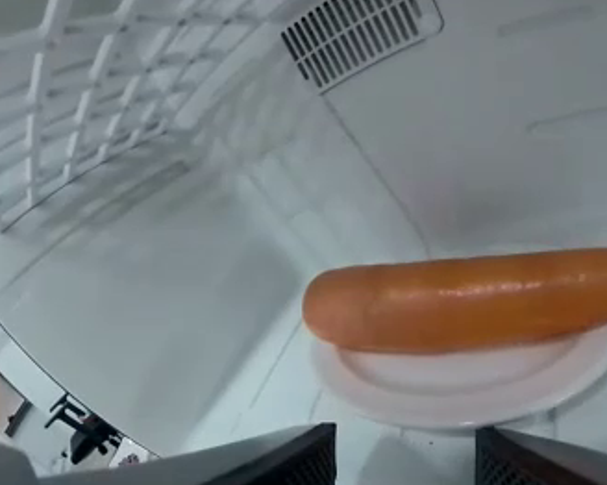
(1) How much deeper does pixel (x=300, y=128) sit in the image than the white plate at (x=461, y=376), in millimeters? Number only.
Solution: 101
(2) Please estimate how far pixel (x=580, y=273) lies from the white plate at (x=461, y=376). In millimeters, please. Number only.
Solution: 71
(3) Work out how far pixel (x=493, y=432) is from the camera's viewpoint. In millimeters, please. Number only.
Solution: 62
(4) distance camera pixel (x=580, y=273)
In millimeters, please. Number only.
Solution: 73
